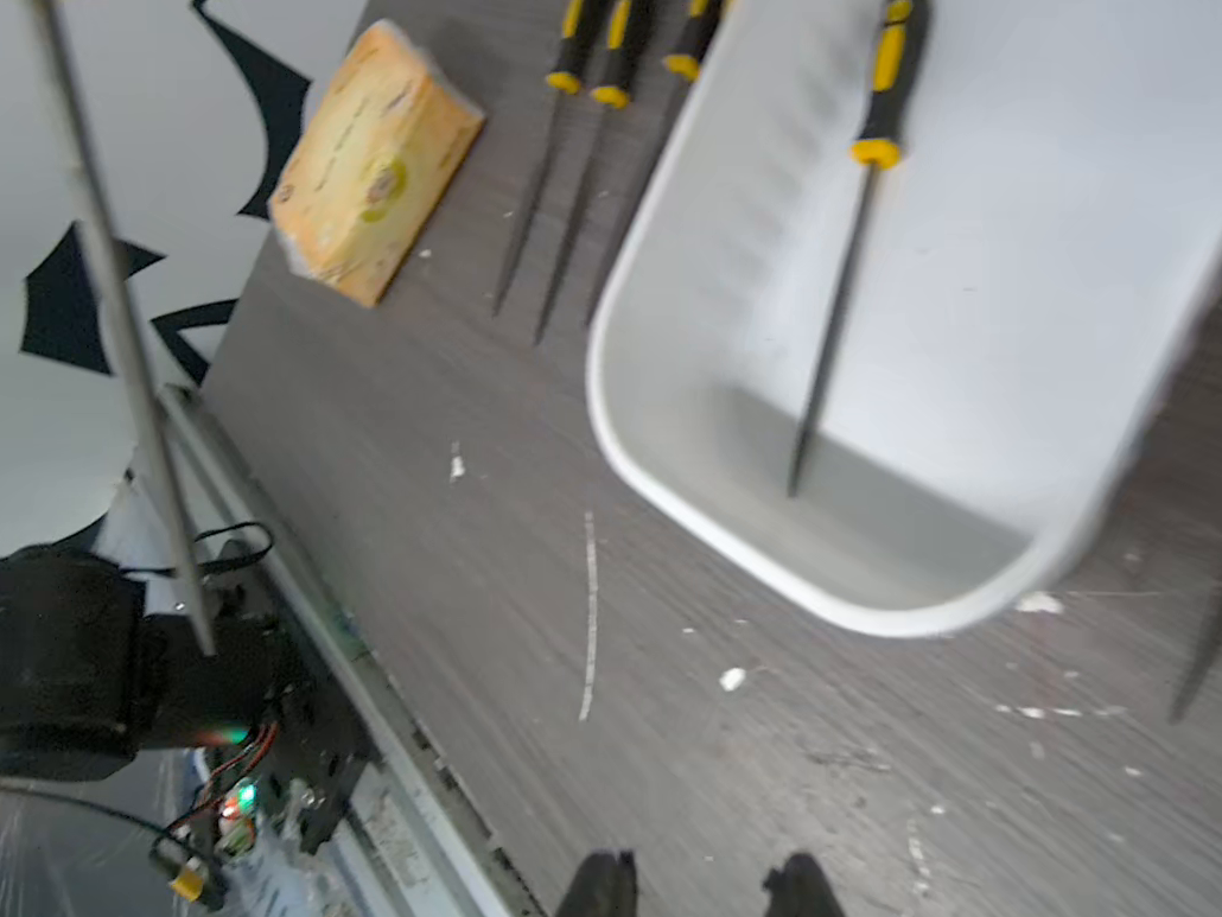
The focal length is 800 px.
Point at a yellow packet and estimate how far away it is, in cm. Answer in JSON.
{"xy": [394, 125], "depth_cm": 42.8}
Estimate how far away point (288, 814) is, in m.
0.40
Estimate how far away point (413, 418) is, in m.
0.44
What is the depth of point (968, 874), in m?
0.22
